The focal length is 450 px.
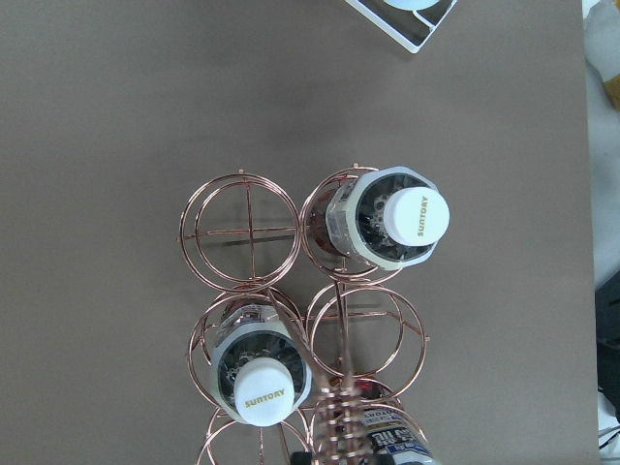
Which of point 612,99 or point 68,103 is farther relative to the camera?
point 612,99

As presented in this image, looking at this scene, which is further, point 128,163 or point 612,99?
point 612,99

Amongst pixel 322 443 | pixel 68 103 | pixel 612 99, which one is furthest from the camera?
pixel 612 99

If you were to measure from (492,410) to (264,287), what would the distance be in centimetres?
25.9

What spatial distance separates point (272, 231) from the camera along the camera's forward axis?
0.44 metres

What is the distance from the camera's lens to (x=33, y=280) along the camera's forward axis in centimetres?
43.5

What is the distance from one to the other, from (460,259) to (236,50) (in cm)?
29.8

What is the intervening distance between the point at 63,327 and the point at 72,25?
292mm

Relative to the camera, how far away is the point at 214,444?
17.44 inches

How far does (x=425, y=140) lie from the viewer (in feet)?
1.45

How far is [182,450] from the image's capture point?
44.2 centimetres

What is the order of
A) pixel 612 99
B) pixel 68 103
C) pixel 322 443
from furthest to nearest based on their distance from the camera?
1. pixel 612 99
2. pixel 68 103
3. pixel 322 443

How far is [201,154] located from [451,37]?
0.883ft

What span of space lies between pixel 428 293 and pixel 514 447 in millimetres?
179

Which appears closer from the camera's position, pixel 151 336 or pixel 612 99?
pixel 151 336

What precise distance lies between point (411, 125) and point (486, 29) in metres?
0.12

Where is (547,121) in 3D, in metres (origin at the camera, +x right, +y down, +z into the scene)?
(0.234, -0.112, 0.444)

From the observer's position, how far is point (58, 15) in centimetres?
43.1

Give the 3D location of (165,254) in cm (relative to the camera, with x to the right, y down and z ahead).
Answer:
(-14.1, 1.9, 43.8)

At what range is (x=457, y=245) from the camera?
445 millimetres

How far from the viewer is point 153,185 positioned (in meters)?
0.44

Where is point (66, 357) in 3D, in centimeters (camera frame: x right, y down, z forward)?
(-23.7, 11.9, 43.7)

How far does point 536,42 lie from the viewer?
442 mm
